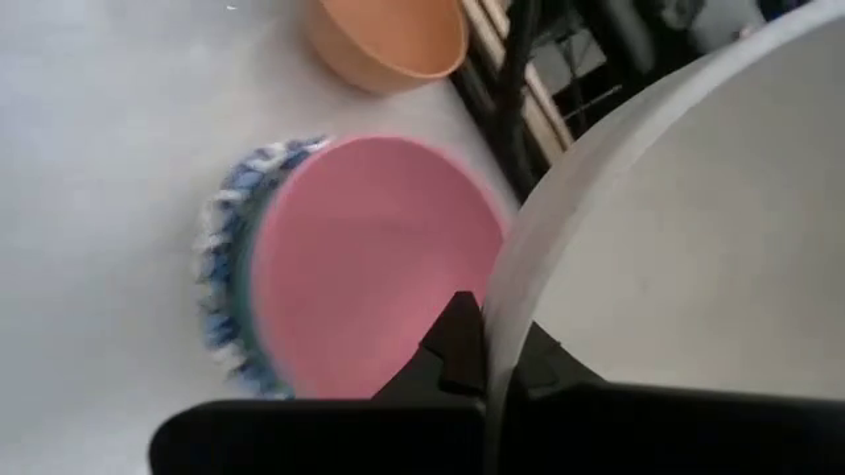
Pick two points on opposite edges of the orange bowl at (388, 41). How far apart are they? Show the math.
Real size: about 13.5 cm
Edges: (314, 46), (466, 46)
Apparent size = 466 - 314 = 152 px
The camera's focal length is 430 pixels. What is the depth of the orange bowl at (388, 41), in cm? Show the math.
Depth = focal length * real size / apparent size = 430 * 13.5 / 152 = 38.2 cm
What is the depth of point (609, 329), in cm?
13.6
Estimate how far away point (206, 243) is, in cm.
23.0
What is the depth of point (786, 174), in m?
0.123
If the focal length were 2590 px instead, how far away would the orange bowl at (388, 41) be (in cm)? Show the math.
Depth = focal length * real size / apparent size = 2590 * 13.5 / 152 = 230.0 cm
